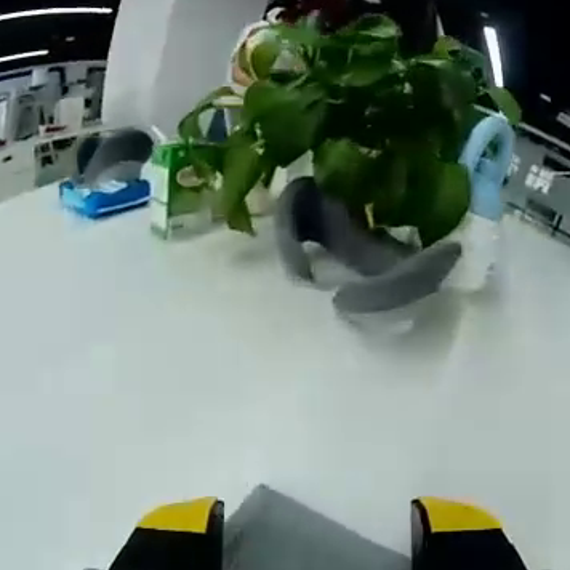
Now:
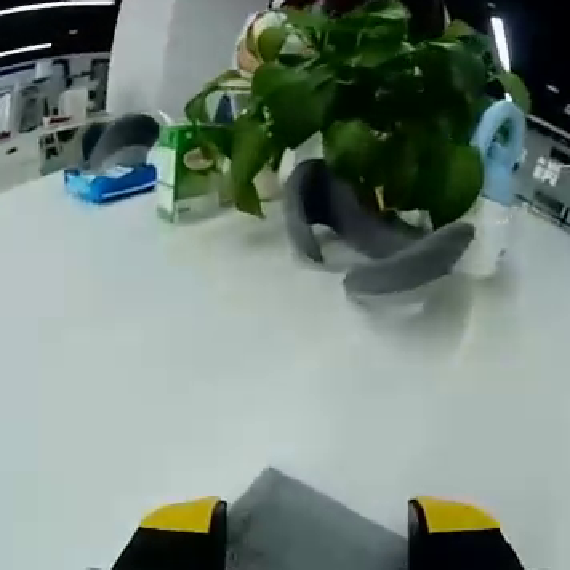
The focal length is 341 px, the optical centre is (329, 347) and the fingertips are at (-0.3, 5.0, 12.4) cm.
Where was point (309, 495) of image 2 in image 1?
[302, 513]
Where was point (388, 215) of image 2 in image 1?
[377, 231]
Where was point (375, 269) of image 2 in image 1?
[365, 288]
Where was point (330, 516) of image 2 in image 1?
[323, 532]
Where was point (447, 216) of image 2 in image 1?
[435, 235]
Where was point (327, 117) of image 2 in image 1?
[318, 136]
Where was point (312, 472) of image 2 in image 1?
[305, 490]
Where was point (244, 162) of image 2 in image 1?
[235, 180]
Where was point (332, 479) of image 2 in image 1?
[325, 495]
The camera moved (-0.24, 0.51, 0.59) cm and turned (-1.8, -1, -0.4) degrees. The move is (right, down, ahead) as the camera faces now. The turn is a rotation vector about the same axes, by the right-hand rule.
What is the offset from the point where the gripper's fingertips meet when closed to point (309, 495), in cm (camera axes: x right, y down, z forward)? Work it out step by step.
In image 1: (302, 513)
Lens distortion: too large to triangulate
Estimated depth ≈ 13.9 cm
Right of the camera ≈ -0.9 cm
Down from the camera ≈ 6.5 cm
Offset = (right, down, depth) - fingertips = (-0.9, 6.5, 13.9) - (-0.3, 5.0, 12.4) = (-0.6, 1.5, 1.5) cm
Between the fingers? maybe
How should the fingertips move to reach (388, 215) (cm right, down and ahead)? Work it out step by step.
In image 1: (377, 231)
Lens distortion: small
Without the rotation = (377, 231) rotated by (1.8, 1, 0.4) degrees = (385, 219)
Parallax in y = 219 - 215 = 4 px, too small to triangulate
Estimated depth ≈ 31.4 cm
Right of the camera ≈ 5.8 cm
Down from the camera ≈ -13.0 cm
Offset = (right, down, depth) - fingertips = (5.8, -13.0, 31.4) - (-0.3, 5.0, 12.4) = (6.1, -18.0, 19.0) cm
Between the fingers? no
